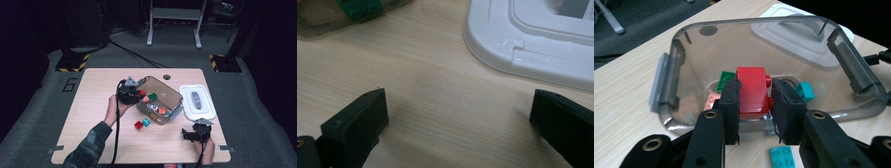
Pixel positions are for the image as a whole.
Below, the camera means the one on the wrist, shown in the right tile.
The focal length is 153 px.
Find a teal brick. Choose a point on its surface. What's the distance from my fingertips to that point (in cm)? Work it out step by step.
Where the fingertips would meet: pixel (755, 94), depth ~ 11.4 cm
Teal brick: pixel (804, 91), depth ~ 26.7 cm
Forward = object depth - fingertip depth = 26.7 - 11.4 = 15.3 cm
Right of the fingertips ~ 10.0 cm
Down from the fingertips ~ 0.6 cm
Distance = sqrt(forward**2 + right**2 + down**2) = sqrt(15.3**2 + 10.0**2 + 0.6**2) = 18.3 cm
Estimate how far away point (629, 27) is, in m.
1.43
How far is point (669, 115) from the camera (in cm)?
14.6
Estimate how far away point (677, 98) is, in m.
0.18
